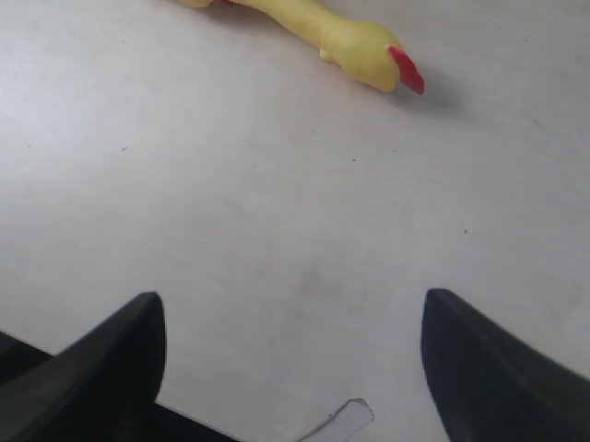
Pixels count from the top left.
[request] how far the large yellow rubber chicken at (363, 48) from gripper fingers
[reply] About 22.0 centimeters.
